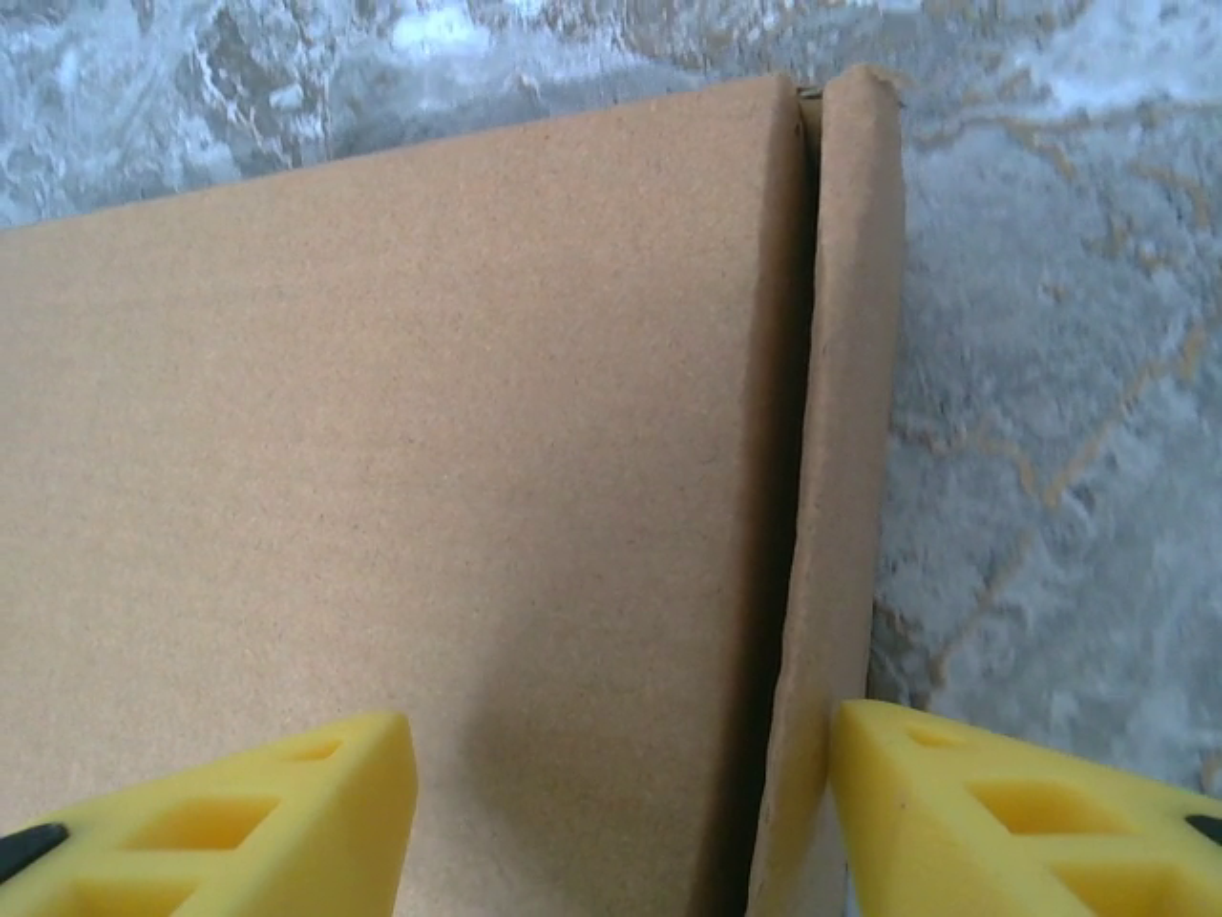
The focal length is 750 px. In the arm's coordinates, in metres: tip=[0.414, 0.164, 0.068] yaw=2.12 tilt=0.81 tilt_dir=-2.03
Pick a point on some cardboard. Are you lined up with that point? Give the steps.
Cardboard: at (434, 430)
Where the gripper would land if it went straight down: (622, 741)
Gap right in the image ≈ -0.033 m
Gap up in the image ≈ 0.045 m
Image right, in the arm's axes = (cos(yaw), sin(yaw)) = (cos(2.12), sin(2.12)) = (-0.522, 0.853)
Image up, in the arm's axes = (-sin(yaw), cos(yaw)) = (-0.853, -0.522)
Move = gap right × image right + gap up × image up = -0.033 × (-0.522, 0.853) + 0.045 × (-0.853, -0.522) = (-0.021, -0.052) m
New position = tip + move = (0.414, 0.164) + (-0.021, -0.052) = (0.393, 0.112) m
Length of the move = √((-0.021)² + (-0.052)²) = 0.056 m
Lined up (within 0.02 m)? 0.056 ≥ 0.02, so no
